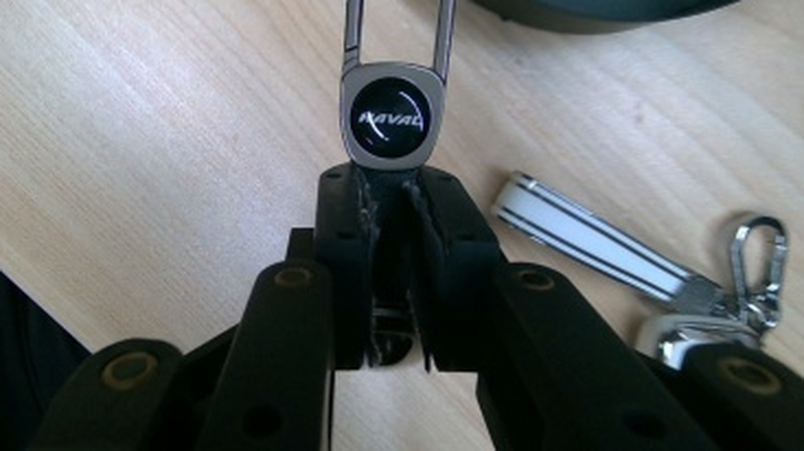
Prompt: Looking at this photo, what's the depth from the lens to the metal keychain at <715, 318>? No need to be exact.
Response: ~7 inches.

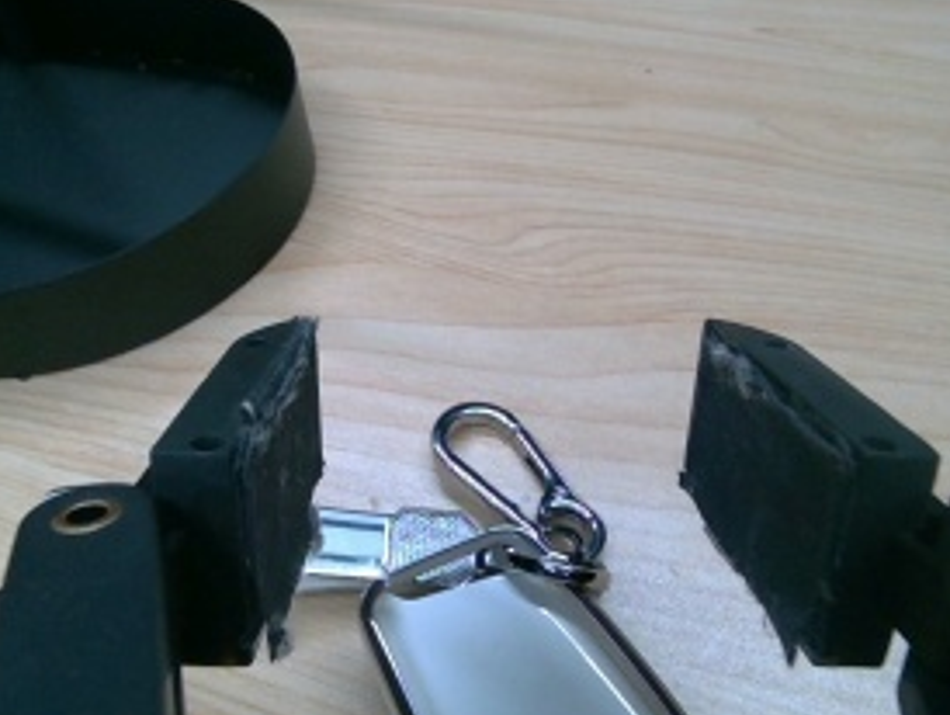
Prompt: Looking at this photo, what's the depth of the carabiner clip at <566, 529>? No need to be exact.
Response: ~6 inches.

